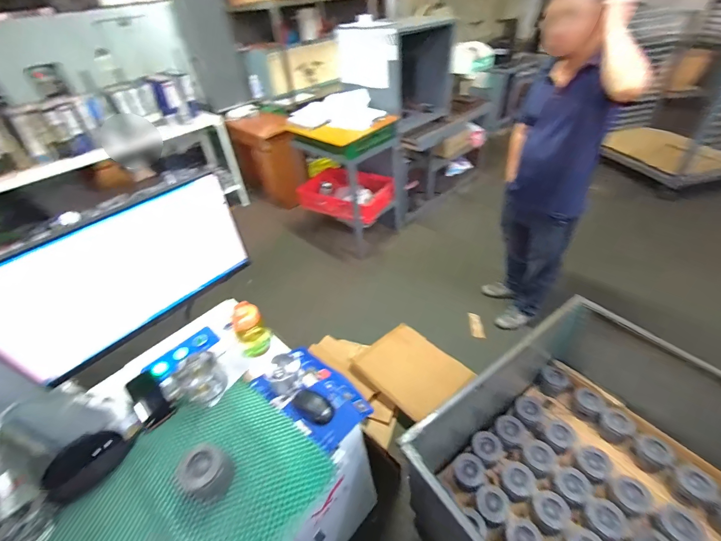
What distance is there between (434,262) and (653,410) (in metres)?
1.384

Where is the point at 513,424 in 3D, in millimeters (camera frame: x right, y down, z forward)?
(522, 523, 1120)

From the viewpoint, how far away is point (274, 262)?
7.734ft

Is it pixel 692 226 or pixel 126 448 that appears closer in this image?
pixel 126 448

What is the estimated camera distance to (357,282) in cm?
244.5

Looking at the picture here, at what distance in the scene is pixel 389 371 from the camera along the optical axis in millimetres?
1798

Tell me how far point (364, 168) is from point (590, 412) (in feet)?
5.786

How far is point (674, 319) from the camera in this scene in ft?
5.295

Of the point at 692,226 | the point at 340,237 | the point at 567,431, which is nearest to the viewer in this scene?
the point at 567,431

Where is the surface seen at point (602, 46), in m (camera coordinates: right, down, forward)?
(0.768, -0.708, 1.041)

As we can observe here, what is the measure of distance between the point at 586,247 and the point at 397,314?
131.7cm

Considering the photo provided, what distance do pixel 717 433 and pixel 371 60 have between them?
247.3cm

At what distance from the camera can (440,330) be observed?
2.327 metres

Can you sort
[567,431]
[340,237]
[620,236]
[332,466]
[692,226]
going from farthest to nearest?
[340,237] → [620,236] → [692,226] → [567,431] → [332,466]

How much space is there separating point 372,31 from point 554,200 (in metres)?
1.536

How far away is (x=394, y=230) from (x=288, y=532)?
220.9 cm

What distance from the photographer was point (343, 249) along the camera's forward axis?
2.513 meters

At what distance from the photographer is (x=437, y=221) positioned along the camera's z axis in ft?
8.266

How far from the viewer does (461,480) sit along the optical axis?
1.019 m

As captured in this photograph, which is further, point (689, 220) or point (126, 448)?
point (689, 220)

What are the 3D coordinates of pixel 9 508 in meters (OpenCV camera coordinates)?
(-0.548, 0.371, 0.512)

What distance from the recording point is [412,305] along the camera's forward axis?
7.958 feet

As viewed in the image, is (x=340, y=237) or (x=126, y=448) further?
(x=340, y=237)
